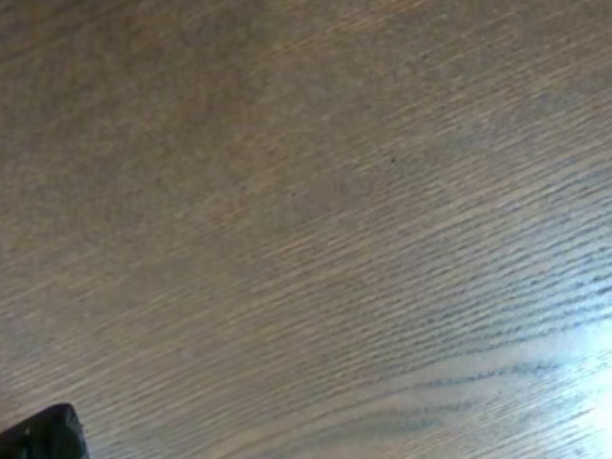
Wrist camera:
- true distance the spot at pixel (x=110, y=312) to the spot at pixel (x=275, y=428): 0.070 m.
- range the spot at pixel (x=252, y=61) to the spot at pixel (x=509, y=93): 0.083 m.
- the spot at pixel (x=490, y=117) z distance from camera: 0.188 m.
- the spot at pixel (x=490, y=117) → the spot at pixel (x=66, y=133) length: 0.136 m.
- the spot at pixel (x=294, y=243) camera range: 0.199 m.
